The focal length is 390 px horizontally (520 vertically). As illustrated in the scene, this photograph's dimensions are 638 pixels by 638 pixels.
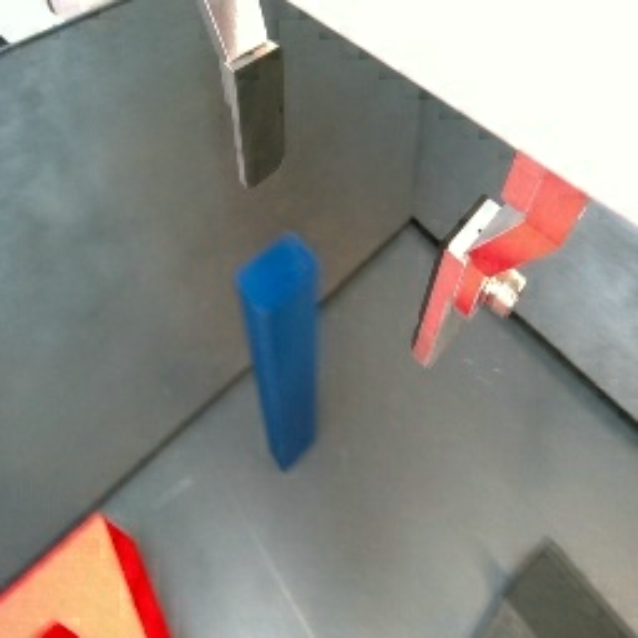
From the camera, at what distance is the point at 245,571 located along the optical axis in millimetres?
256

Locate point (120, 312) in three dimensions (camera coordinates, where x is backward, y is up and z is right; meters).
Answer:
(-0.267, 0.005, -0.131)

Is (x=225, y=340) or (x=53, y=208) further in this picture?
(x=225, y=340)

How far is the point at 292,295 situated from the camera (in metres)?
0.169

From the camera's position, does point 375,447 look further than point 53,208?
Yes

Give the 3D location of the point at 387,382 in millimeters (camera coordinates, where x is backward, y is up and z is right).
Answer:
(-316, -37, 61)

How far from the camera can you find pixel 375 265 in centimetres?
37.0

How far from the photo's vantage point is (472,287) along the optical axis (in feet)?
0.347

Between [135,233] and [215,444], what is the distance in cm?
12.9

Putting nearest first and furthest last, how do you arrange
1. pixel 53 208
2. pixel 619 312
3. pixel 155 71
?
pixel 53 208 < pixel 155 71 < pixel 619 312

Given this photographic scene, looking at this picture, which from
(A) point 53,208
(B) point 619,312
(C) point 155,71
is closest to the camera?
(A) point 53,208

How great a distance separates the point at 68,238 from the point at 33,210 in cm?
2.2

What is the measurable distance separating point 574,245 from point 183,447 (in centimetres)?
33.1

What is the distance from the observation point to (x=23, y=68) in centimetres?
23.2

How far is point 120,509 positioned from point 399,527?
19.6 centimetres

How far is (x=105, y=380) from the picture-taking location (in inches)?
10.47

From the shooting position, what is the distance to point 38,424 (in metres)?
0.249

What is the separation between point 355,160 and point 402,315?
11.2 cm

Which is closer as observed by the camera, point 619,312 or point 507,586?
point 507,586

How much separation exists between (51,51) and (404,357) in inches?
11.57

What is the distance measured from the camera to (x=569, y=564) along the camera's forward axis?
0.223 metres

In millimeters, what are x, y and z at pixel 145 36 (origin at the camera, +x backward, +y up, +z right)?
(-261, 145, -112)

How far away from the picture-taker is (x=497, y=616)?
0.238 meters
